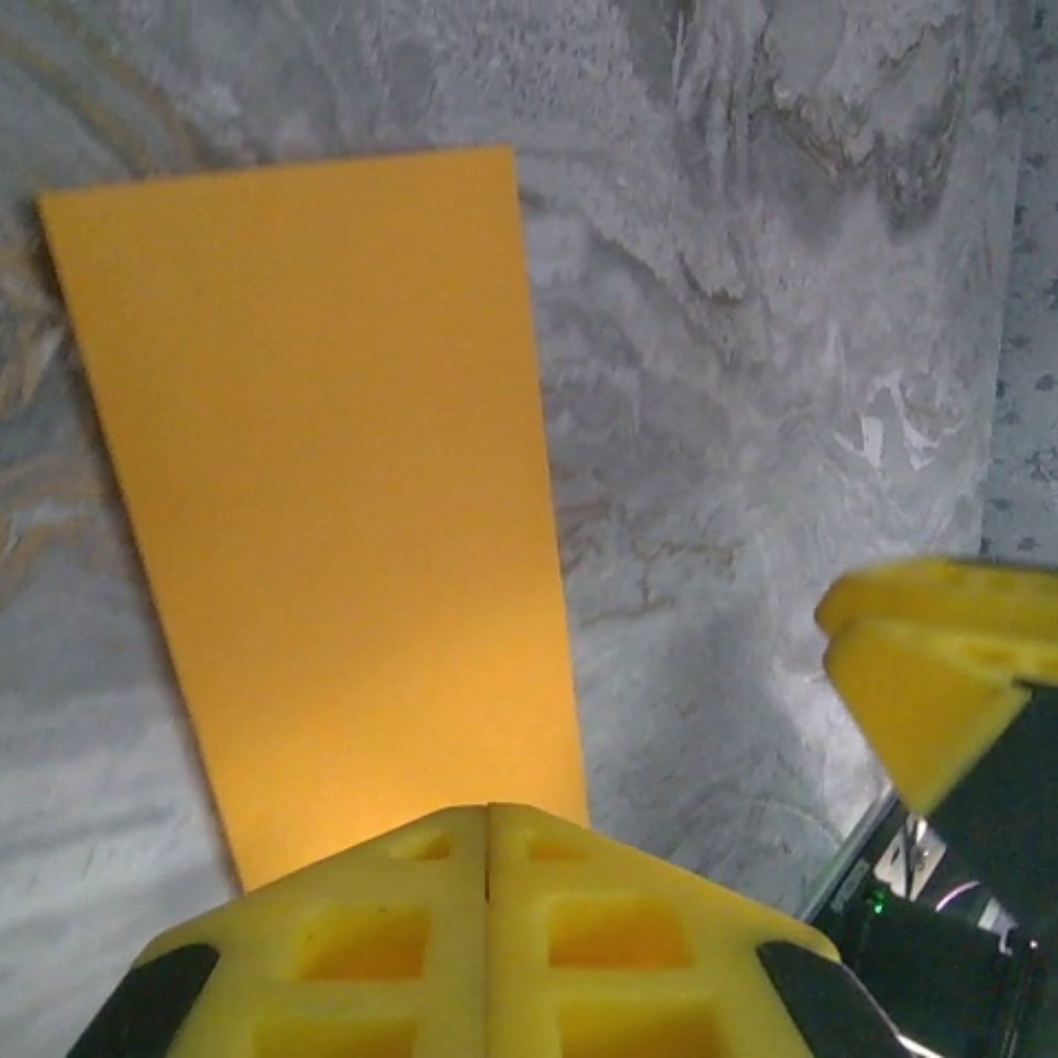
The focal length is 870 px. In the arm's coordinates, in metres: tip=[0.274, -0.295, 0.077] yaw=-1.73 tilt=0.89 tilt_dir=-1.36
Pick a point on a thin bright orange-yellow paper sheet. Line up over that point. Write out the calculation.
Thin bright orange-yellow paper sheet: at (305, 336)
Going straight down, the gripper lands at: (175, 713)
Offset right in the image: about 0.026 m
Offset up in the image: about 0.059 m
Image right, in the arm's axes = (cos(yaw), sin(yaw)) = (cos(-1.73), sin(-1.73)) = (-0.159, -0.987)
Image up, in the arm's axes = (-sin(yaw), cos(yaw)) = (0.987, -0.159)
Move = offset right * image right + offset up * image up = 0.026 * (-0.159, -0.987) + 0.059 * (0.987, -0.159) = (0.054, -0.035) m
Goal = tip + move = (0.274, -0.295) + (0.054, -0.035) = (0.328, -0.330) m
Distance to move = sqrt(0.054^2 + (-0.035)^2) = 0.064 m
Already lined up (within 0.02 m)? 0.064 >= 0.02, so no
